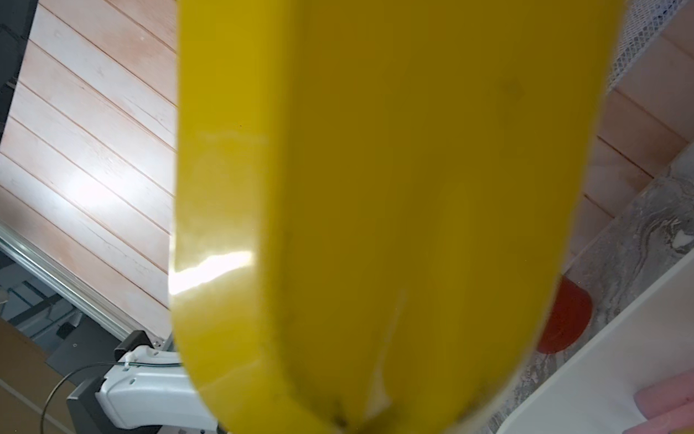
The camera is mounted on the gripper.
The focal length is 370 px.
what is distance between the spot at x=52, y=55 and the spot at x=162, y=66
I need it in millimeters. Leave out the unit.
217

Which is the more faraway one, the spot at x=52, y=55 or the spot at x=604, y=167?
spot at x=52, y=55

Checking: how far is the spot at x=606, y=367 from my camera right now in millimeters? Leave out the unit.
317

